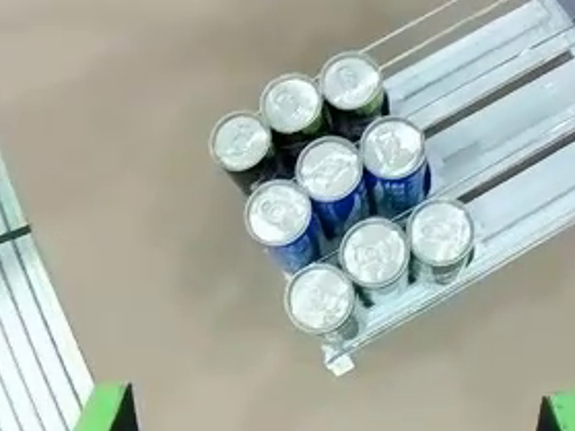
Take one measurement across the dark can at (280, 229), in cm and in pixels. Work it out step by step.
True size ≈ 5.1 cm
Opposite edges: (262, 247), (310, 201)
Size in the image = √((310 - 262)² + (247 - 201)²) = 66 px
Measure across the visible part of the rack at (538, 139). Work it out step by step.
True size ≈ 26.1 cm
Opposite edges: (373, 43), (504, 265)
Size in the image = √((504 - 373)² + (265 - 43)²) = 258 px
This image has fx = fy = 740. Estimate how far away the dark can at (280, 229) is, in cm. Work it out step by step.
Distance = focal length · true size / size in the image = 740 · 5.1 / 66 = 57.2 cm
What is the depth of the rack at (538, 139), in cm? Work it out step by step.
Distance = focal length · true size / size in the image = 740 · 26.1 / 258 = 74.9 cm
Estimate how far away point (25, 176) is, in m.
0.773
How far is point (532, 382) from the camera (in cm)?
64.9
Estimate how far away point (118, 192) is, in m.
0.751
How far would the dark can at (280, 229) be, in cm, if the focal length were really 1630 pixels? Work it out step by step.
Distance = focal length · true size / size in the image = 1630 · 5.1 / 66 = 126.0 cm
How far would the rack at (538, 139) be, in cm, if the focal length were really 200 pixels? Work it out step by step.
Distance = focal length · true size / size in the image = 200 · 26.1 / 258 = 20.2 cm
